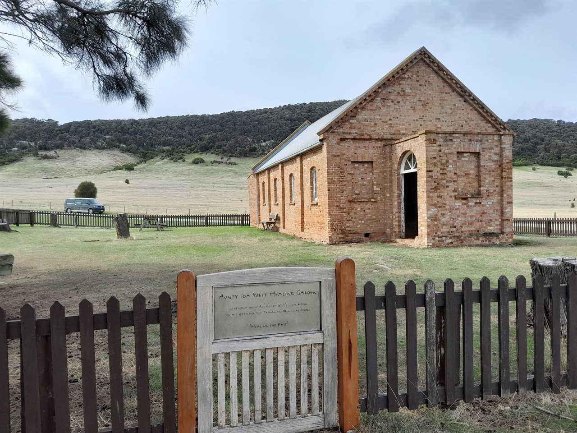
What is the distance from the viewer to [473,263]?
39.5ft

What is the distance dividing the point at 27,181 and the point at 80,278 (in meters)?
75.4

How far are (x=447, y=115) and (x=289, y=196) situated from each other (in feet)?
31.2

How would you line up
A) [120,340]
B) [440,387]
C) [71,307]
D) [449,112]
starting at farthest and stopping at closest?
[449,112] > [71,307] > [440,387] > [120,340]

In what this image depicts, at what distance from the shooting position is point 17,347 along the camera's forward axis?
541 centimetres

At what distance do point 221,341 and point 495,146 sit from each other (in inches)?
684

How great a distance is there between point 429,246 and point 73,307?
1301cm

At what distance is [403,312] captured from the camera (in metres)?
6.55

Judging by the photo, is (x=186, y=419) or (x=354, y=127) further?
(x=354, y=127)

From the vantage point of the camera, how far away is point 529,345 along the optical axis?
525cm

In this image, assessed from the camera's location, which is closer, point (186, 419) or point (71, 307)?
point (186, 419)

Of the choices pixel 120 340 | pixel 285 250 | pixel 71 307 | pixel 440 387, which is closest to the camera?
pixel 120 340

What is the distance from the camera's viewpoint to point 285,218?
2605 centimetres

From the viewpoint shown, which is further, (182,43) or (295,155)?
(295,155)

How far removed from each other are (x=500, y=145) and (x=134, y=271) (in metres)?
14.8

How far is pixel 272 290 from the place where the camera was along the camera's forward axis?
3.21 metres

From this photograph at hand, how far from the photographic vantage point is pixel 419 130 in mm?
19438

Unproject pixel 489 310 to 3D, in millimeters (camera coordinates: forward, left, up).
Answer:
(3633, -1679, -780)

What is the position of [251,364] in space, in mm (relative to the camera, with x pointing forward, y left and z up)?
(4855, 410, -1651)

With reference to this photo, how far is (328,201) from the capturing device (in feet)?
59.9

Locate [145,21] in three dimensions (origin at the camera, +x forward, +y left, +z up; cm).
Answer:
(748, 245, 334)

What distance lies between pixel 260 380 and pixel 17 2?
6.59 meters

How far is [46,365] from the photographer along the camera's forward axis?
2.89m
